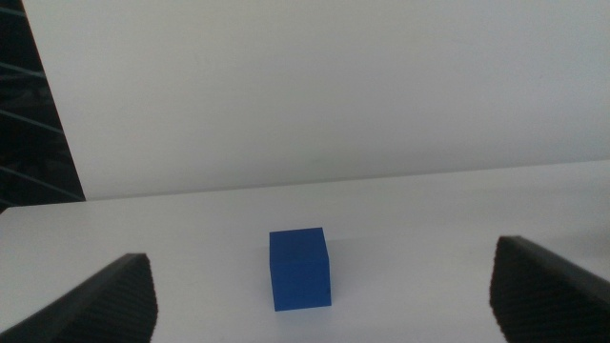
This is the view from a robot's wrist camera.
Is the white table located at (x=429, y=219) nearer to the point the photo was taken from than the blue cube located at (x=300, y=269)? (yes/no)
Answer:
no
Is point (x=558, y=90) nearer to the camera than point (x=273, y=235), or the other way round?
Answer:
point (x=273, y=235)
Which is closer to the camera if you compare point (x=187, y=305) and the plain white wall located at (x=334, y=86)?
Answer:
point (x=187, y=305)
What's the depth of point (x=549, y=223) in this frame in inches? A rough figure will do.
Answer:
around 19 in
